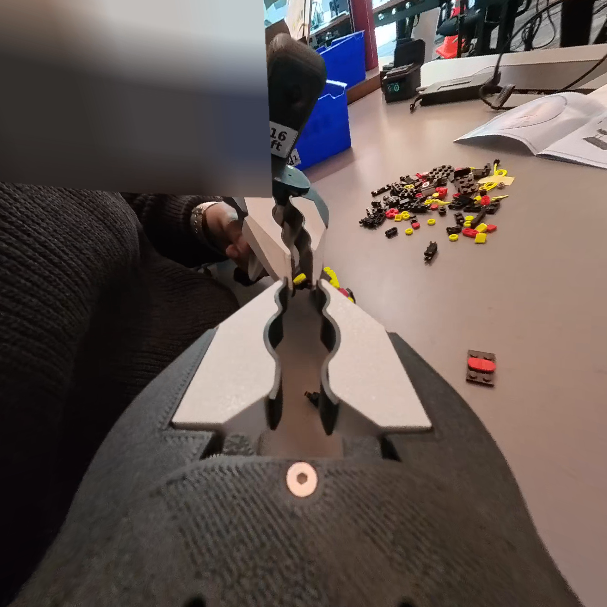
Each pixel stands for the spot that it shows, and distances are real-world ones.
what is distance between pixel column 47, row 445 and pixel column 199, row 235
221 mm.
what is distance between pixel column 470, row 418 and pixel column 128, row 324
229 mm.
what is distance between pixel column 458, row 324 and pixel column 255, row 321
182 mm.
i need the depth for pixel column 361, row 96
765 mm.
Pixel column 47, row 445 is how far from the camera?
124 mm.
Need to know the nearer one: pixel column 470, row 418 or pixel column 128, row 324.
Pixel column 470, row 418.
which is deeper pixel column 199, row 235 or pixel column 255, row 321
Pixel column 199, row 235.
